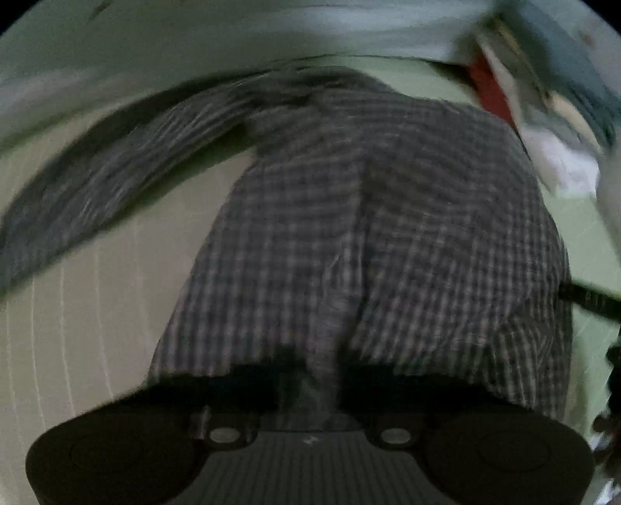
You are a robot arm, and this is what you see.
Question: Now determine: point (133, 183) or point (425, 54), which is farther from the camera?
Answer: point (425, 54)

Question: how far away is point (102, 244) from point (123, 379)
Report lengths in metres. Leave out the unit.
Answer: 0.109

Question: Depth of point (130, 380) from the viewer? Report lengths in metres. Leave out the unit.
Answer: 0.150

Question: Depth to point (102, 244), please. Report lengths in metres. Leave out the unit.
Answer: 0.185

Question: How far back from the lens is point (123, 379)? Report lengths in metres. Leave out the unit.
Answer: 0.150

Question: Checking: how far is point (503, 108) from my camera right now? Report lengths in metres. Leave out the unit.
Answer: 0.357

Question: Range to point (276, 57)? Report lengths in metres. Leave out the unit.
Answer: 0.316

